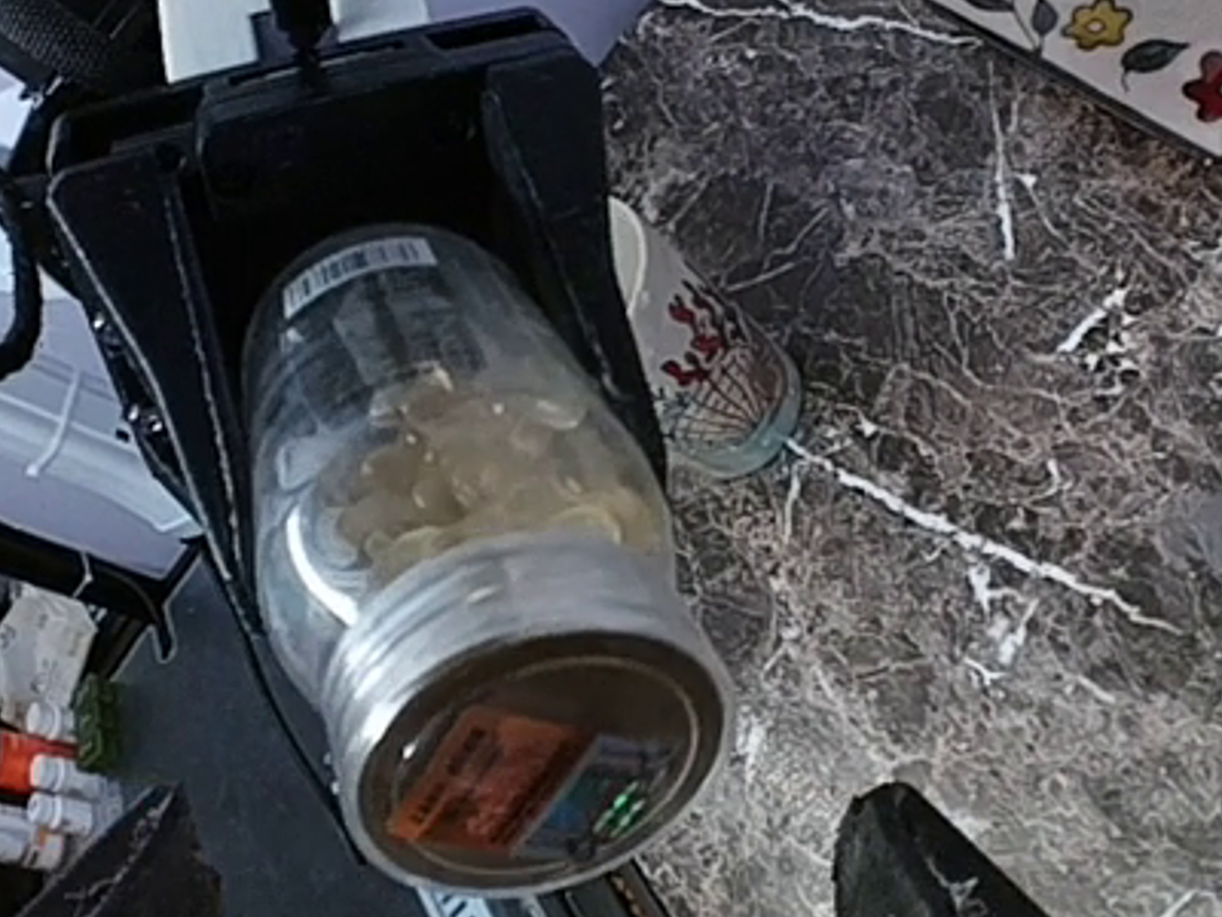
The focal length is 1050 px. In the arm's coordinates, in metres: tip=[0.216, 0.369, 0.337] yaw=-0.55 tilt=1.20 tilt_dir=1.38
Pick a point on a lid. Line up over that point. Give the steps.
Lid: at (530, 692)
Spot straight below the gripper: (527, 844)
Error right in the picture ≈ 0.010 m
Error up in the picture ≈ 0.012 m
Picture right, in the arm's axes = (cos(yaw), sin(yaw)) = (cos(-0.55), sin(-0.55)) = (0.853, -0.523)
Picture up, in the arm's axes = (-sin(yaw), cos(yaw)) = (0.523, 0.853)
Move = error right × picture right + error up × picture up = 0.010 × (0.853, -0.523) + 0.012 × (0.523, 0.853) = (0.015, 0.005) m
Goal = tip + move = (0.216, 0.369) + (0.015, 0.005) = (0.231, 0.374) m
Length of the move = √(0.015² + 0.005²) = 0.016 m
Lined up before the move (within 0.02 m)? 0.016 < 0.02, so yes
